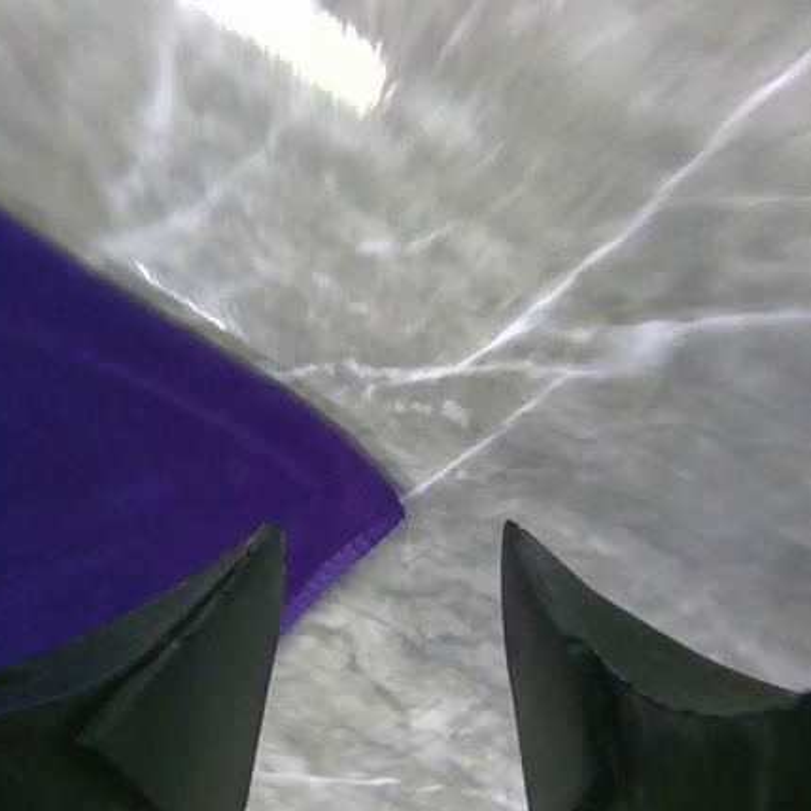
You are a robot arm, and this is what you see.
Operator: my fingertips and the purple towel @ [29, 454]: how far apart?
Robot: Approx. 132mm
